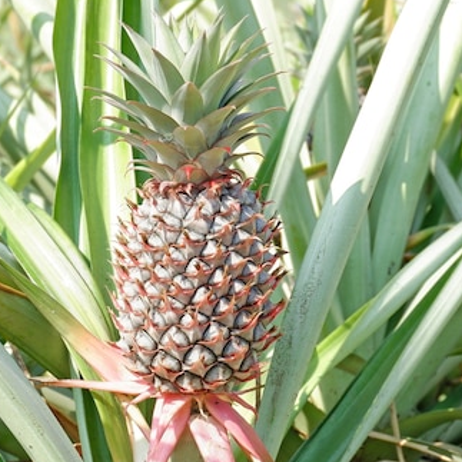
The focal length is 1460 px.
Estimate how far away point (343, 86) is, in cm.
142.9
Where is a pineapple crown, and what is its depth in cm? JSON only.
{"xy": [189, 99], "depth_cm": 103.0}
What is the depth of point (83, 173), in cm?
121.2
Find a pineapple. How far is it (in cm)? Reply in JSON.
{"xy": [195, 216], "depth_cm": 100.7}
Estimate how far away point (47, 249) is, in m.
1.162
